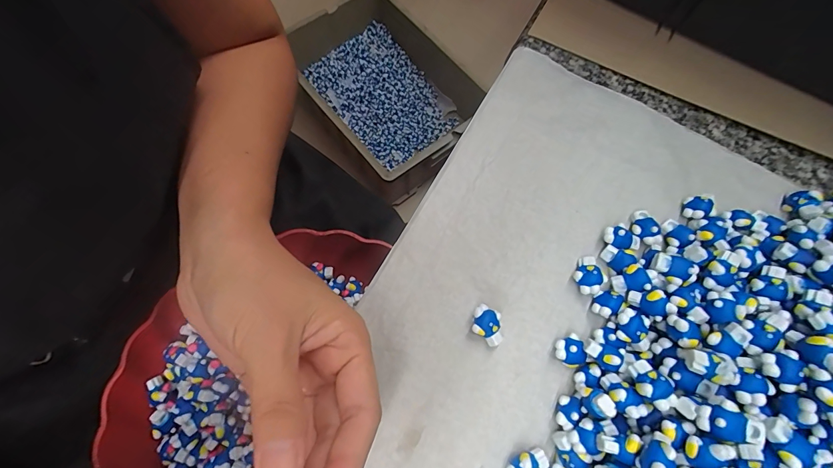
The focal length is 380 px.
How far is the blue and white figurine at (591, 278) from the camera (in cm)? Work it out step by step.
Edges: (579, 258), (598, 292)
Actual span ≈ 2.2 cm
Span in pixels = sqrt((598 - 579)^2 + (292 - 258)^2) = 39 px
Distance from the camera = focal length * actual span / span in pixels = 380 * 2.2 / 39 = 21.4 cm
